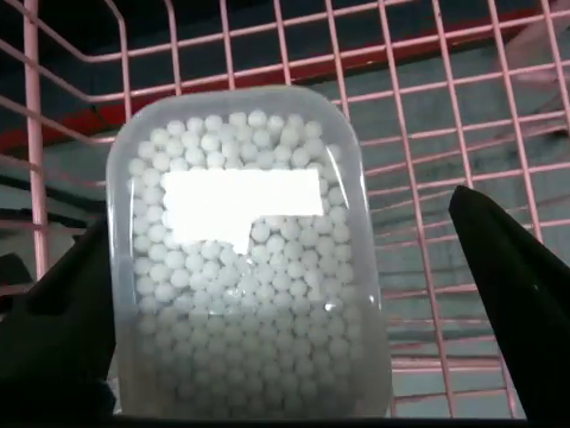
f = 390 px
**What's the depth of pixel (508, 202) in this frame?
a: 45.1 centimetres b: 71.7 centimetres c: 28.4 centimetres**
b

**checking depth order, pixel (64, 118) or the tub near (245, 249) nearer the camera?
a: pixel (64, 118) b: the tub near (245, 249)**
b

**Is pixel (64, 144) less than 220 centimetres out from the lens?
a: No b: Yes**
b

